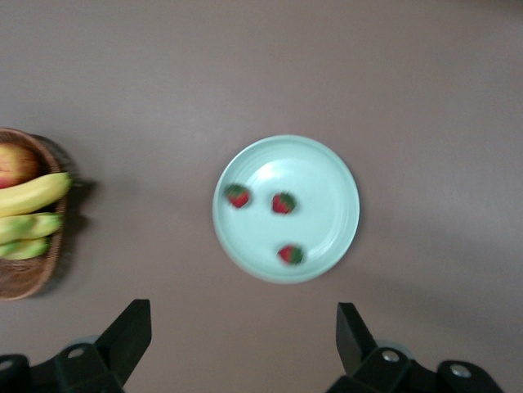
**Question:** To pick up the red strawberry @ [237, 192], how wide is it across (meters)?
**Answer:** 0.030 m

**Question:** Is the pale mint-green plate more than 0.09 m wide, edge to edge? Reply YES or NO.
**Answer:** YES

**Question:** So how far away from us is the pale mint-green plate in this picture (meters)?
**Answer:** 0.443 m

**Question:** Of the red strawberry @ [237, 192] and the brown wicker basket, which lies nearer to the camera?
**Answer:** the red strawberry

